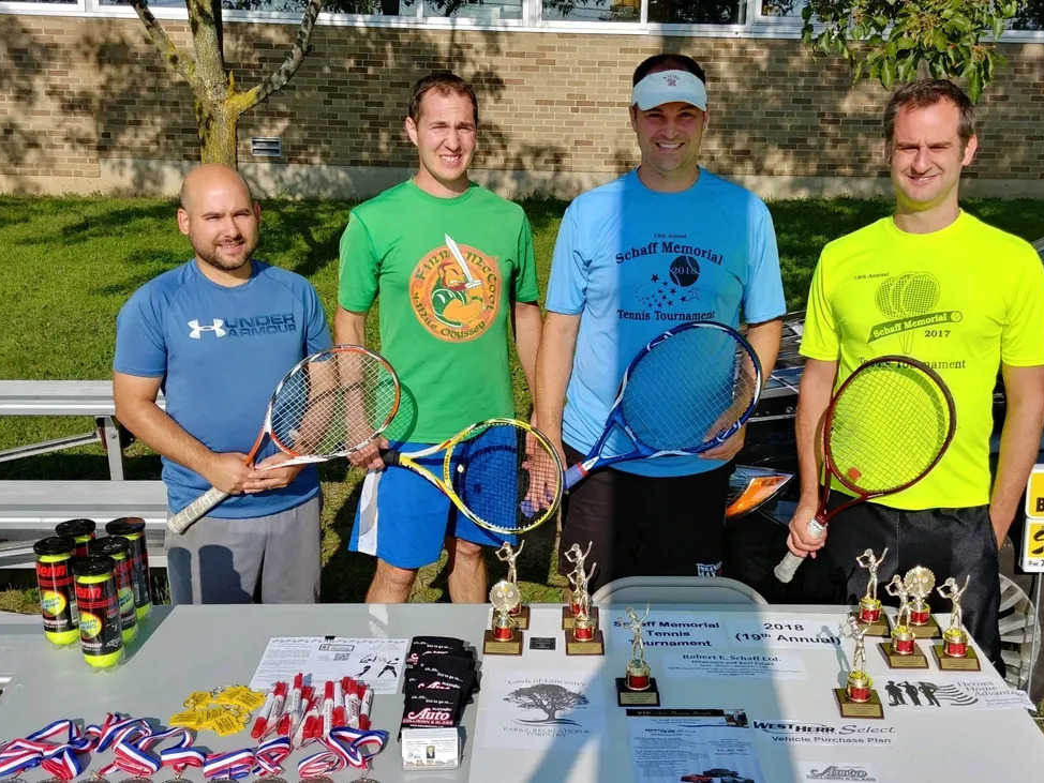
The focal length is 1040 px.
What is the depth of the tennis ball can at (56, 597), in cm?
270.5
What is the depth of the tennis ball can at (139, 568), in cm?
286.3
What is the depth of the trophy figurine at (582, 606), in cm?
279.7
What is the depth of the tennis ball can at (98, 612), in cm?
264.3
